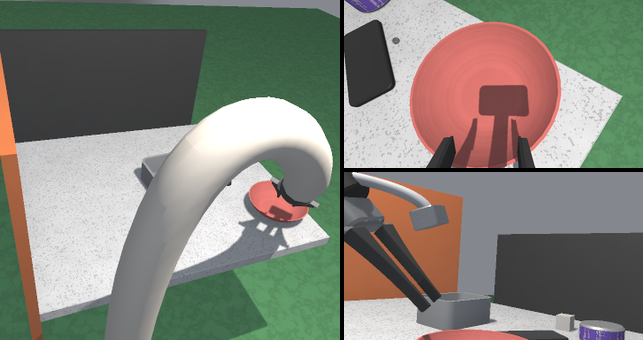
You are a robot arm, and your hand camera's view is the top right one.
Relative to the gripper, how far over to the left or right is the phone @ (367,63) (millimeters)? Something like 200 millimeters left.
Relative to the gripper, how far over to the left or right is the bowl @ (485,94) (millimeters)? Something like 12 millimeters left.
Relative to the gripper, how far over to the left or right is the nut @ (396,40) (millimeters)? Something like 163 millimeters left.
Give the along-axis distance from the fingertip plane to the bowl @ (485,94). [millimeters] 103 millimeters forward.
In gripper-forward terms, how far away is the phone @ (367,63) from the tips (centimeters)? Around 16.0 centimeters forward.
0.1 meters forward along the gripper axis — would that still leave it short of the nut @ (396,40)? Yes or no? Yes.
